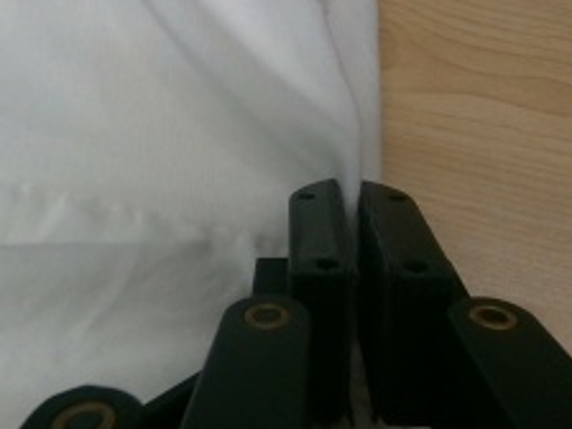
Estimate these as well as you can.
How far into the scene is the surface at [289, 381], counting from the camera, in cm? Roughly 6.1 centimeters.
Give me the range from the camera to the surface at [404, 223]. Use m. Roughly 0.088 meters.
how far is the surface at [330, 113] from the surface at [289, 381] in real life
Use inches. Roughly 2.9 inches.
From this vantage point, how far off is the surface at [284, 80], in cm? Roughly 12.9 centimeters.
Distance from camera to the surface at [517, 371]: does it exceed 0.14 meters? No.
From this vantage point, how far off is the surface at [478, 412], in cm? Roughly 6.2 centimeters.
